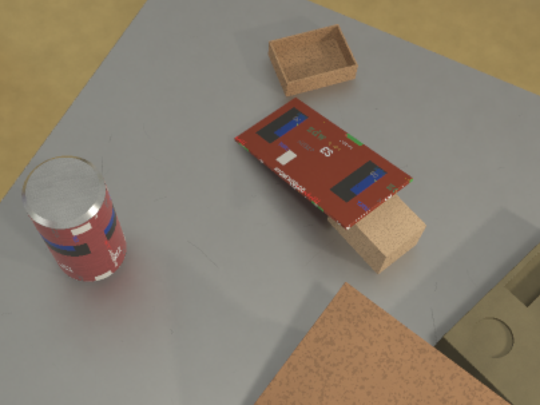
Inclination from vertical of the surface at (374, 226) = 90 deg
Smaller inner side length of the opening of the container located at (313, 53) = 0.054m
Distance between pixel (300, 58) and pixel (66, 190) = 0.329m
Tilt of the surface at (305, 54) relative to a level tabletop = 1 deg
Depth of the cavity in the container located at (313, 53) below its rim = 0.020m
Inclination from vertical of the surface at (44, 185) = 90 deg
